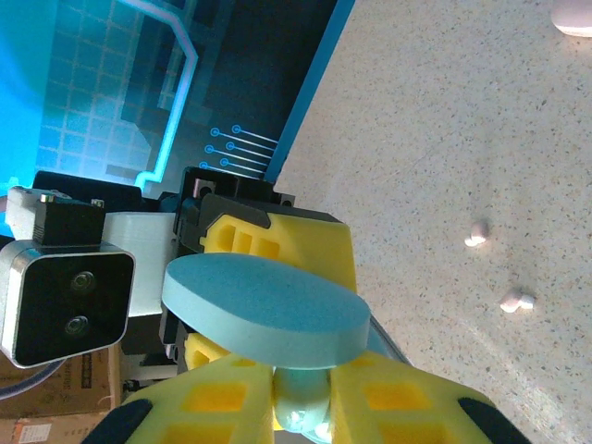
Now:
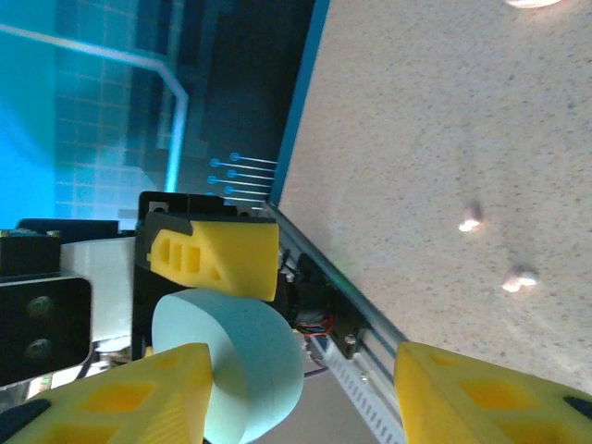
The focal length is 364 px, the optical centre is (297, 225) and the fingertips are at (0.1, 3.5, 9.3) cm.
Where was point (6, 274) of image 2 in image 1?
[46, 243]
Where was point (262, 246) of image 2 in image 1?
[337, 247]
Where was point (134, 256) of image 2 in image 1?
[174, 235]
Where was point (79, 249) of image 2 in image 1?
[118, 220]
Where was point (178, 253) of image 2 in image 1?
[247, 244]
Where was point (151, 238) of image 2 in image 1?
[209, 221]
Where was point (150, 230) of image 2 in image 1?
[208, 213]
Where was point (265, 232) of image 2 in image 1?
[340, 233]
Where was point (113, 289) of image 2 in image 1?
[148, 266]
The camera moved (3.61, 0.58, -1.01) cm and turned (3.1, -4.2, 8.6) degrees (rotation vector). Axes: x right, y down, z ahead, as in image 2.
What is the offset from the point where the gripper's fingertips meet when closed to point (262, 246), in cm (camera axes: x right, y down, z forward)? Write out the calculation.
In image 1: (337, 247)
Lens distortion: small
With the camera's turn undone = (337, 247) rotated by (-3.1, 4.2, -8.6) degrees = (369, 259)
Parallax in x = 369 - 262 = 107 px
Pixels from centre = 369 - 297 = 72 px
Depth = (focal length * move right - pixels from centre * move ahead) / parallax = (364 * 3.61 - 72 * (-1.01)) / 107 = (1314.04 - (-72.72)) / 107 = 1386.76 / 107 = 13.0 cm
Right of the camera = (x - centre x) * depth / focal length = (262 - 297) * 13.0 / 364 = -1.2 cm
Down from the camera = (y - centre y) * depth / focal length = (246 - 225) * 13.0 / 364 = 0.8 cm
Offset = (right, down, depth) - fingertips = (-1.2, 0.8, 13.0) - (0.1, 3.5, 9.3) = (-1.3, -2.7, 3.7) cm
Between the fingers? no
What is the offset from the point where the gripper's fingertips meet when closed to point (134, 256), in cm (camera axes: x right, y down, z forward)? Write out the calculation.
In image 1: (174, 235)
Lens distortion: small
With the camera's turn undone = (174, 235) rotated by (-3.1, 4.2, -8.6) degrees = (207, 270)
Parallax in x = 207 - 134 = 73 px
Pixels from centre = 207 - 297 = -90 px
Depth = (focal length * move right - pixels from centre * move ahead) / parallax = (364 * 3.61 - (-90) * (-1.01)) / 73 = (1314.04 - 90.9) / 73 = 1223.14 / 73 = 16.8 cm
Right of the camera = (x - centre x) * depth / focal length = (134 - 297) * 16.8 / 364 = -7.5 cm
Down from the camera = (y - centre y) * depth / focal length = (256 - 225) * 16.8 / 364 = 1.4 cm
Offset = (right, down, depth) - fingertips = (-7.5, 1.4, 16.8) - (0.1, 3.5, 9.3) = (-7.6, -2.1, 7.5) cm
Between the fingers? no
